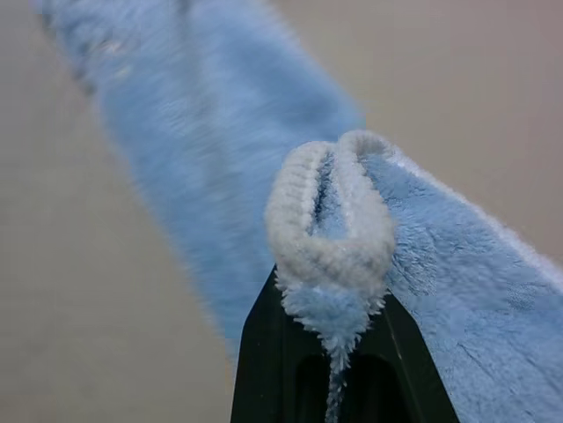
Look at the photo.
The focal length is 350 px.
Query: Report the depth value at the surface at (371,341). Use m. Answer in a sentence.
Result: It's roughly 0.062m from the lens.
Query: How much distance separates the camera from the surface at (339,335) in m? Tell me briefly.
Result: Estimated at 0.062m.
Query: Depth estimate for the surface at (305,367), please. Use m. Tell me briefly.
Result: Close to 0.059m.
